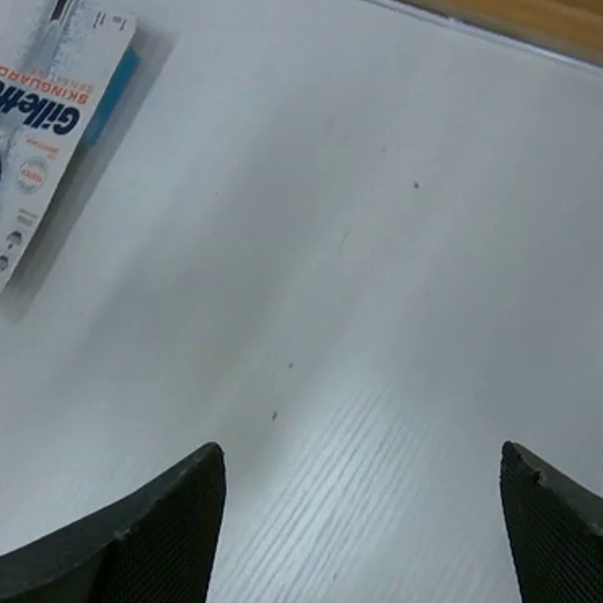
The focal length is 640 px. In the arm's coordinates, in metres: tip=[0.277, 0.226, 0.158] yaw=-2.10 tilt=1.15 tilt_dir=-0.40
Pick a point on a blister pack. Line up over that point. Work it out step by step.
Blister pack: pixel (20, 142)
Where the gripper would land: (452, 499)
Error right in the picture ≈ -0.250 m
Error up in the picture ≈ 0.217 m
Picture right, in the arm's axes = (cos(yaw), sin(yaw)) = (cos(-2.10), sin(-2.10)) = (-0.505, -0.863)
Picture up, in the arm's axes = (-sin(yaw), cos(yaw)) = (0.863, -0.505)
Move = error right × picture right + error up × picture up = -0.250 × (-0.505, -0.863) + 0.217 × (0.863, -0.505) = (0.314, 0.106) m
New position = tip + move = (0.277, 0.226) + (0.314, 0.106) = (0.591, 0.332) m
Distance to move = √(0.314² + 0.106²) = 0.331 m
Lined up before moving (within 0.02 m)? 0.331 ≥ 0.02, so no
